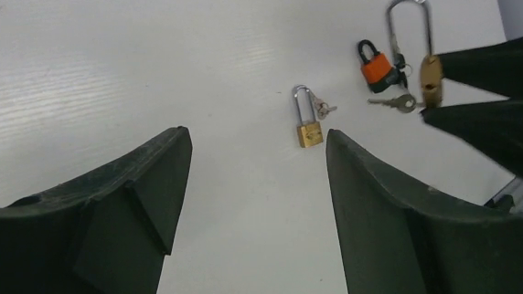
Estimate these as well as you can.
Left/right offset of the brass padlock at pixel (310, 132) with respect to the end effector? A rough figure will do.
0.05 metres to the right
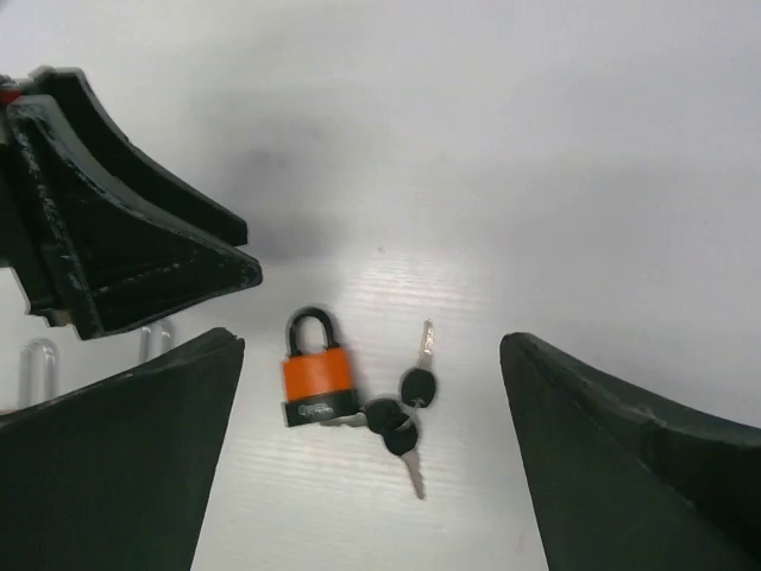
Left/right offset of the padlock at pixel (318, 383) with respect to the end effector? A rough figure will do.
0.03 metres to the left
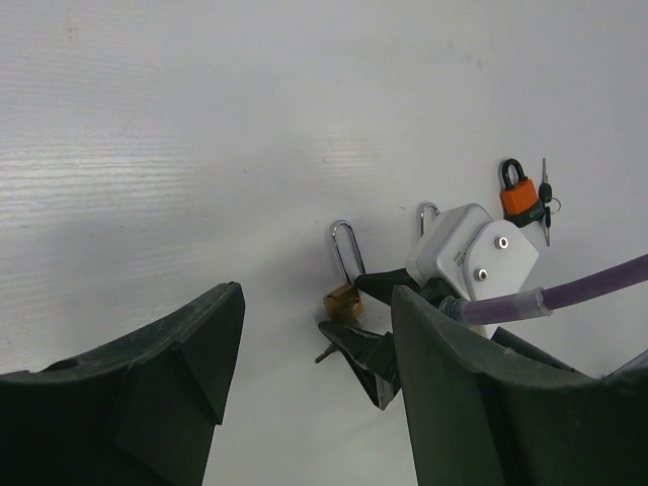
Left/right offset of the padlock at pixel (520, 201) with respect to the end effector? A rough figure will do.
0.21 metres to the right
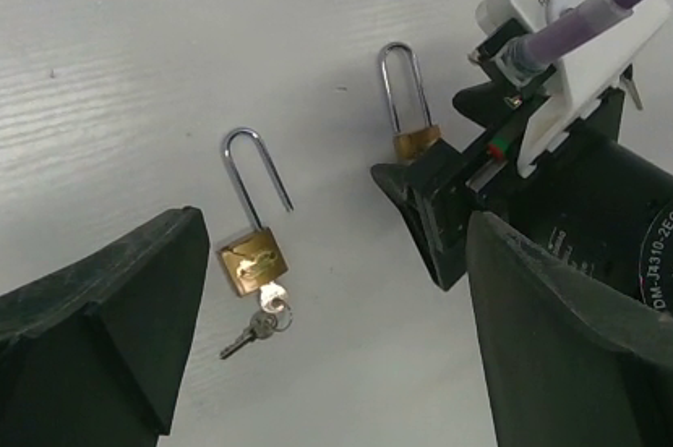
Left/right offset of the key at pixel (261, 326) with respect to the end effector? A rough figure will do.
0.05 metres to the left
